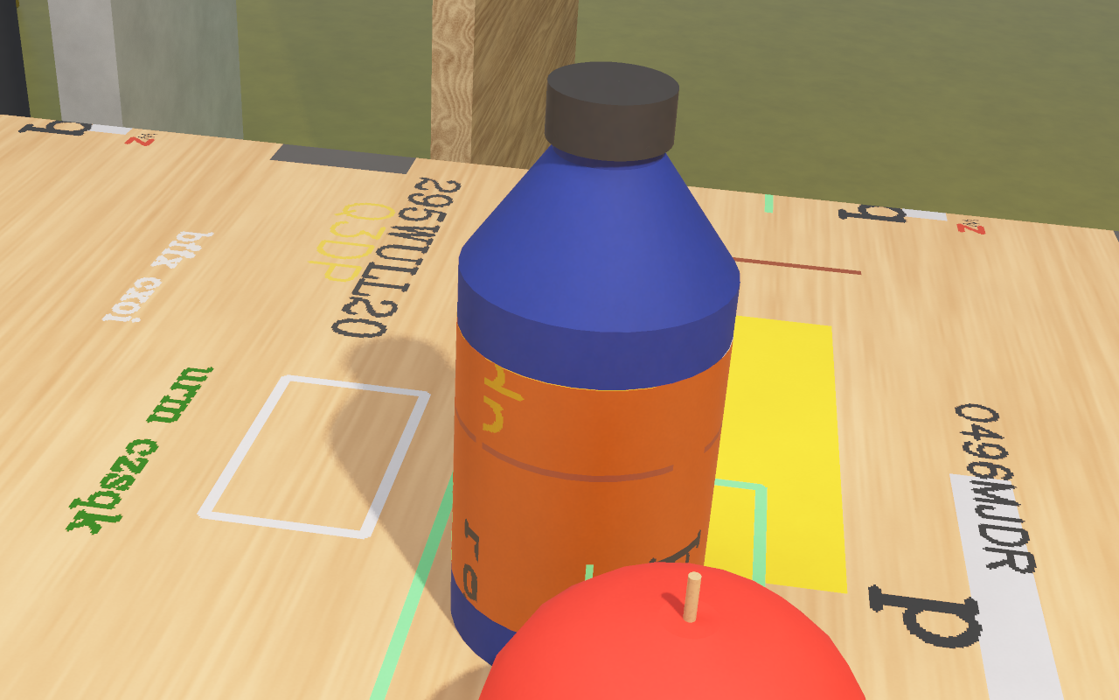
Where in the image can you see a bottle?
(587,360)

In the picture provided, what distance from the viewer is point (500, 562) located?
1.176ft

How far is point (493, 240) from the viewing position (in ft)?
1.099

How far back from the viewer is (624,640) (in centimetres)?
27.3

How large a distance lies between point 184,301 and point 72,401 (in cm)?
7.7

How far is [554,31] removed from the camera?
5.752 ft

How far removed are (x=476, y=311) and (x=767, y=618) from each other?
3.95 inches

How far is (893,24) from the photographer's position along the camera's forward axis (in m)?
3.117

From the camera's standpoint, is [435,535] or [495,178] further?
[495,178]

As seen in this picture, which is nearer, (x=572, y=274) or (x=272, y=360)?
(x=572, y=274)

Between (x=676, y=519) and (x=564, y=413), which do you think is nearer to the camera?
(x=564, y=413)

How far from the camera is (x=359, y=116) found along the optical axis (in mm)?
2447

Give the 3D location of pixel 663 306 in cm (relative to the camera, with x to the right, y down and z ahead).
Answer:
(2.3, -1.0, 32.2)

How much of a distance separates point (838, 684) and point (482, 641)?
0.123m

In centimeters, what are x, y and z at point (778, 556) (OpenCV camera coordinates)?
(6.4, 6.1, 42.4)

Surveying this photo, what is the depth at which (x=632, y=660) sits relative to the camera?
0.269 m

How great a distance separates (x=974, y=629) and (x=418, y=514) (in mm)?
163

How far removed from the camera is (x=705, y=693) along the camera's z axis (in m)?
0.263
